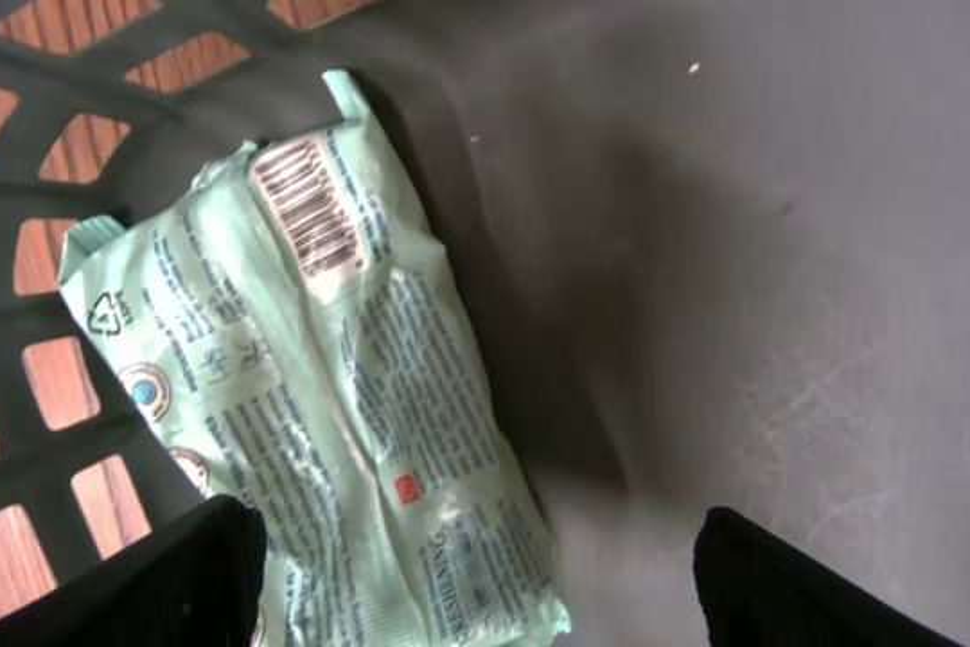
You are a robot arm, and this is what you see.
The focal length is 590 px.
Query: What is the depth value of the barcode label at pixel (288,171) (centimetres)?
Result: 11.0 cm
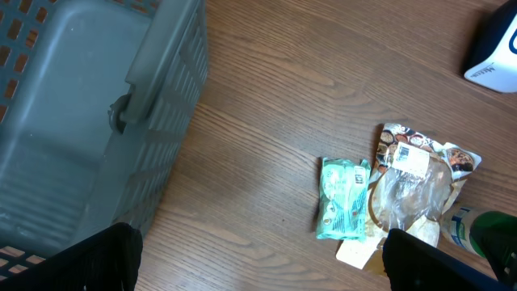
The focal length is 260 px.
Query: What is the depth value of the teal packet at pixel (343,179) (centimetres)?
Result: 38.9 cm
